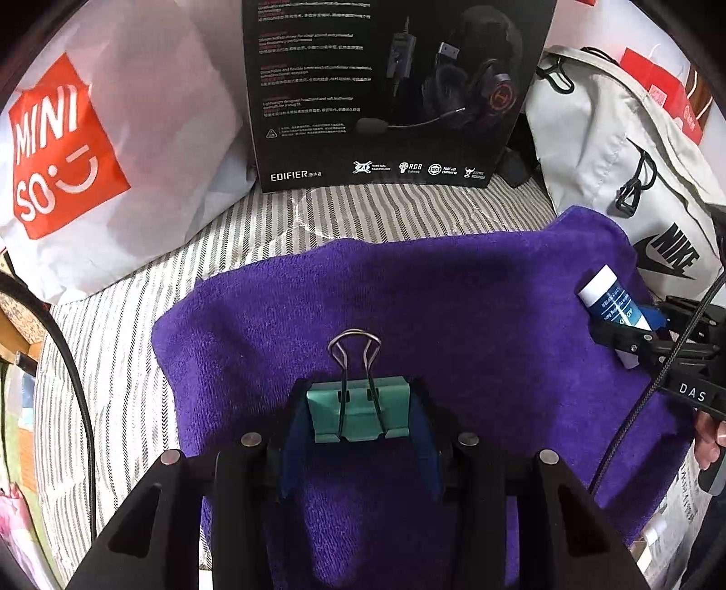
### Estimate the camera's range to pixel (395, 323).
The depth of pixel (395, 323) is 0.143 m.

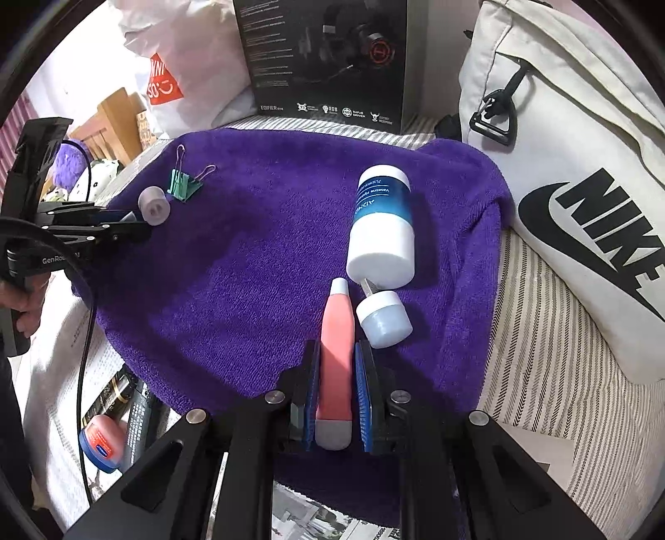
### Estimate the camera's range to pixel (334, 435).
The depth of pixel (334, 435) is 0.098 m.

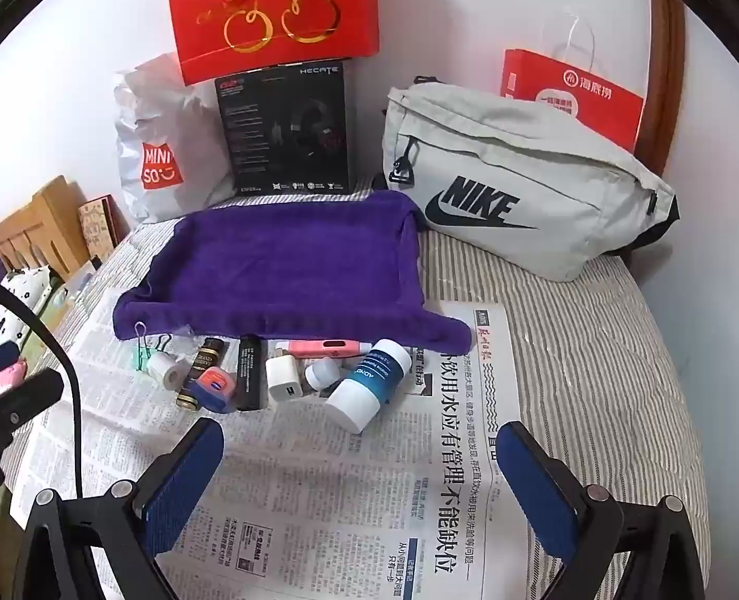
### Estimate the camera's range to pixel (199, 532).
The depth of pixel (199, 532) is 0.168 m.

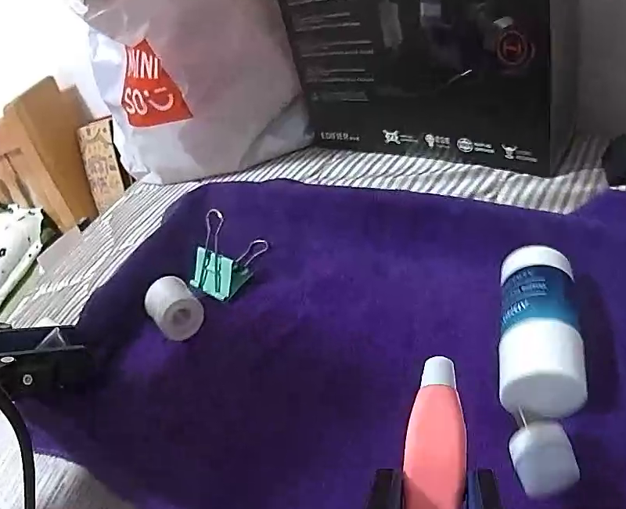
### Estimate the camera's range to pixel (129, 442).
The depth of pixel (129, 442) is 0.241 m.

